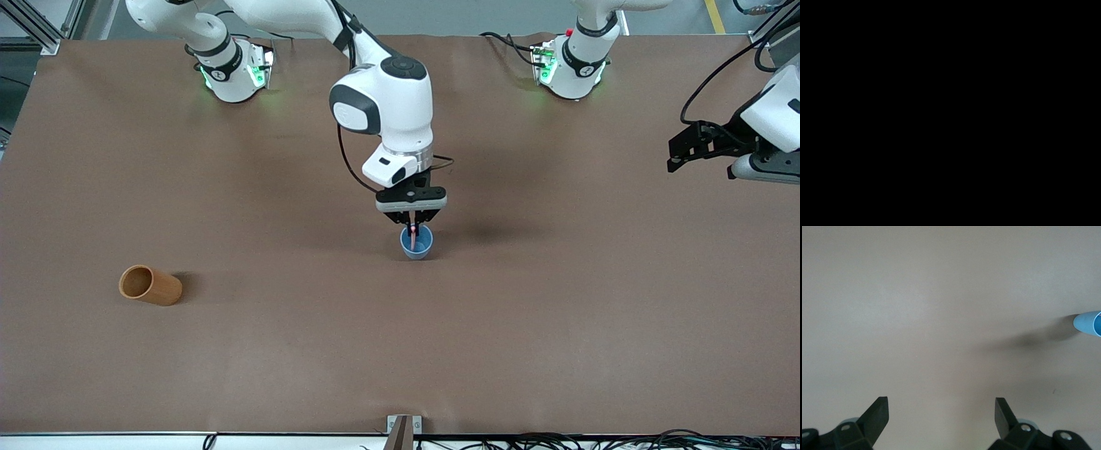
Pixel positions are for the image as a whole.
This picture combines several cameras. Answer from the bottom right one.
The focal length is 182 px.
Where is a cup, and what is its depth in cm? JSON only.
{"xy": [1088, 323], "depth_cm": 52.8}
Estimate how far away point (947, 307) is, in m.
0.60
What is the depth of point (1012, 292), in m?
0.59
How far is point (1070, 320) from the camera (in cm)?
60.1
